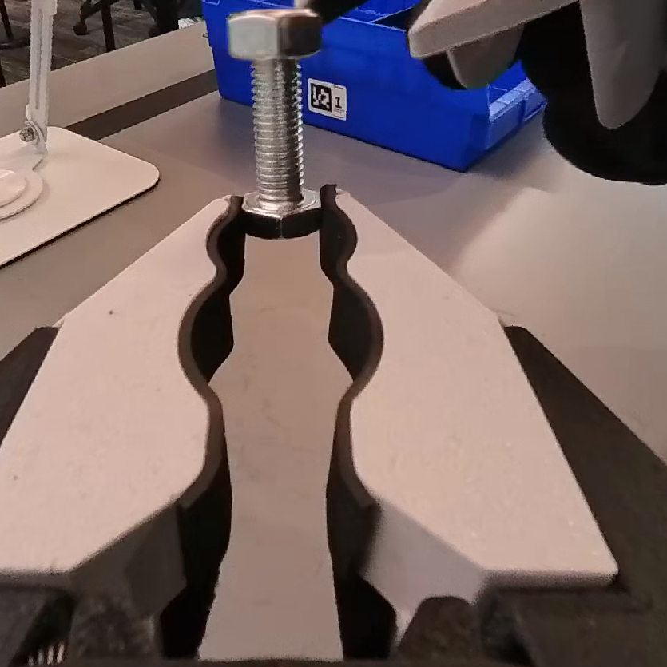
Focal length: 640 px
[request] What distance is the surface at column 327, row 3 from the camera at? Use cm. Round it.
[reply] around 12 centimetres
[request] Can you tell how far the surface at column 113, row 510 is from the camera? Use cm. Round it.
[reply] around 7 centimetres
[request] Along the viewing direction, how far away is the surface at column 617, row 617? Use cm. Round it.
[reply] around 6 centimetres
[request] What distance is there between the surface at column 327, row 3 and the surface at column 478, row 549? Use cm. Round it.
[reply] around 10 centimetres
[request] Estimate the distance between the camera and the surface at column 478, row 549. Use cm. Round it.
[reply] around 7 centimetres
